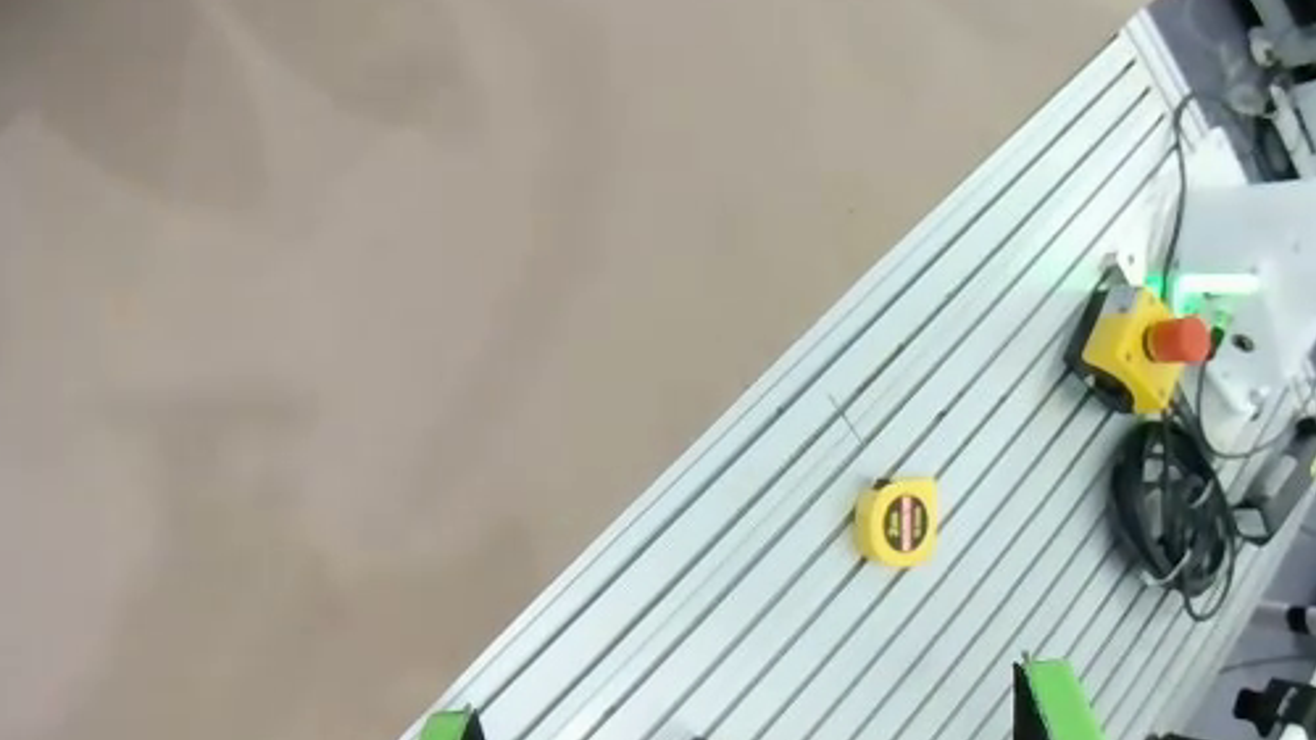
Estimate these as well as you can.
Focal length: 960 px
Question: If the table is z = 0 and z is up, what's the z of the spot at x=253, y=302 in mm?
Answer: It's 0 mm up.

